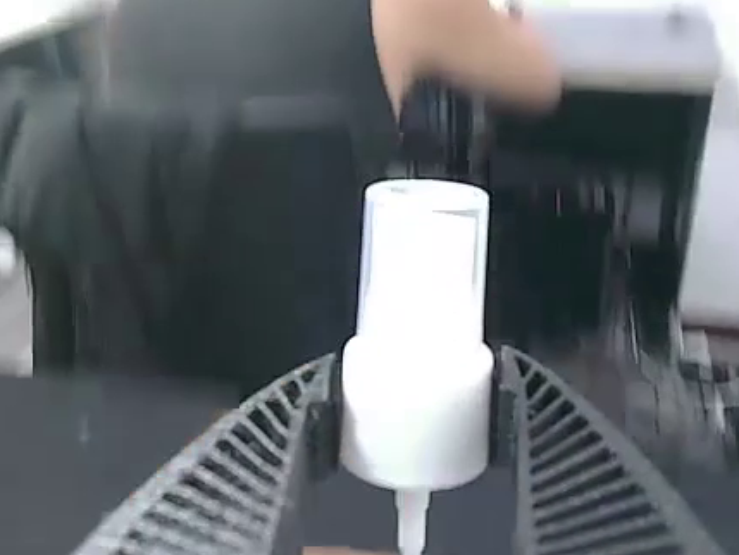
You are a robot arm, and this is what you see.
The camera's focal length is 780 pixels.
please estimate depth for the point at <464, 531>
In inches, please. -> Along the camera's viewing axis, the point at <464, 531> is 18.8 in out.
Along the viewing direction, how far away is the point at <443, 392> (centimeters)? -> The z-distance from the camera to the point at <443, 392> is 12.3 cm.
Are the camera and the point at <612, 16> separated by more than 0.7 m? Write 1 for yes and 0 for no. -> 1
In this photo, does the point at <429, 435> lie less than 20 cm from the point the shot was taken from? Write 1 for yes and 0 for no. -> 1
